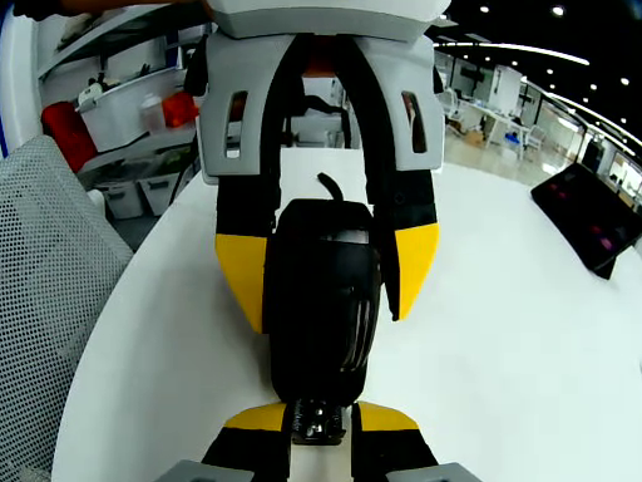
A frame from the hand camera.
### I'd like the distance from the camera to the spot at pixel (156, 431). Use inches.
approx. 3.8 inches

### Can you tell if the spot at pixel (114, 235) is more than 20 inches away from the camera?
no

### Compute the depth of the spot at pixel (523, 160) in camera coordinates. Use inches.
approx. 132.5 inches

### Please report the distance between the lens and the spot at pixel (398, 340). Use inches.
approx. 6.1 inches

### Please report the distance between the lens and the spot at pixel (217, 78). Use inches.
approx. 3.5 inches

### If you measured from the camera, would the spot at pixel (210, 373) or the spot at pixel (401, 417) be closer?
the spot at pixel (401, 417)

